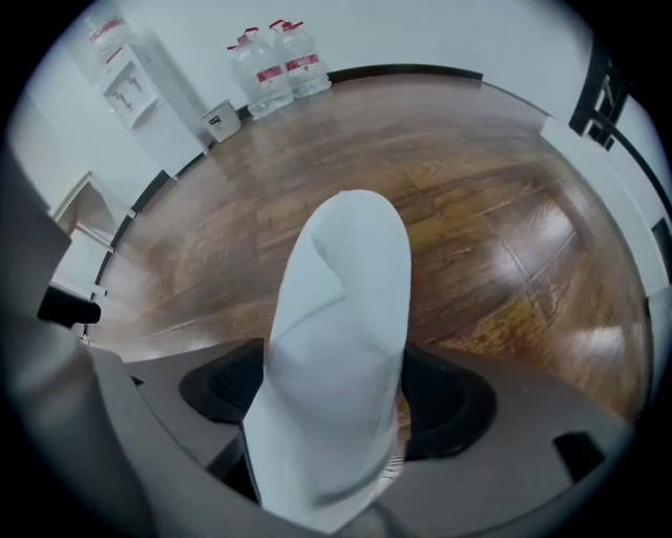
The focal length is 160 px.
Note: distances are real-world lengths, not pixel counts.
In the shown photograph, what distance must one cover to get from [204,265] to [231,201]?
6.22 inches

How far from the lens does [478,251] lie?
15.4 centimetres

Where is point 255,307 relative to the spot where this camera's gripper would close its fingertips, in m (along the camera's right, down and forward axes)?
(-0.095, -0.001, 0.079)

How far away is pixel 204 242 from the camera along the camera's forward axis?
0.27m

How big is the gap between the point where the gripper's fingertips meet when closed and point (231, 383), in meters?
0.07

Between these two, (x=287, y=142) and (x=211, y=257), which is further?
(x=287, y=142)

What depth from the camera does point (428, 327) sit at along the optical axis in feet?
0.45

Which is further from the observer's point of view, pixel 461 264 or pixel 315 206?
pixel 315 206

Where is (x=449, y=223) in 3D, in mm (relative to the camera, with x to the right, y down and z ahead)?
(147, -56, 177)

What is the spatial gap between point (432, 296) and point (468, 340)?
5.9 cm

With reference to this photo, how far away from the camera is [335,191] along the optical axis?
9.39 inches

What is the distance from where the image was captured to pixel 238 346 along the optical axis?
0.07 metres

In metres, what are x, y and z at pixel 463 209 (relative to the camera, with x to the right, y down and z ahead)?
(0.178, -0.080, 0.180)

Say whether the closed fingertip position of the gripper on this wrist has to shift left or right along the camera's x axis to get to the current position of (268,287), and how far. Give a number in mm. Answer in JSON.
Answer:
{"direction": "left", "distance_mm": 80}

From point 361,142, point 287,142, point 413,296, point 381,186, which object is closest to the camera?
point 413,296

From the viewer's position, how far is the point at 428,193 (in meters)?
0.20

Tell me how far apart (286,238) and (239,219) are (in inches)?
5.11

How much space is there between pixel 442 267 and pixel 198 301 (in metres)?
0.35

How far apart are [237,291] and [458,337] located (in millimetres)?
271

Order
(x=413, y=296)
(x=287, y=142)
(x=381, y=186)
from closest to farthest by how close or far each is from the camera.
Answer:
(x=413, y=296), (x=381, y=186), (x=287, y=142)

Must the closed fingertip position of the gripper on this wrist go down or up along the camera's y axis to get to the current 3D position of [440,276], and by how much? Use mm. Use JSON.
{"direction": "up", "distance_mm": 42}

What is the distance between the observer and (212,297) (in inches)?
8.17

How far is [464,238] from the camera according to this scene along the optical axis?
165 mm

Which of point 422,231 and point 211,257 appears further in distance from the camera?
point 211,257

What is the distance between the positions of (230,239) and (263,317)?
6.53 inches

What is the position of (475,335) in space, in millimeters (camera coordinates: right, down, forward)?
(139, 69, 122)

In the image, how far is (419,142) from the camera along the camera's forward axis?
0.860 feet
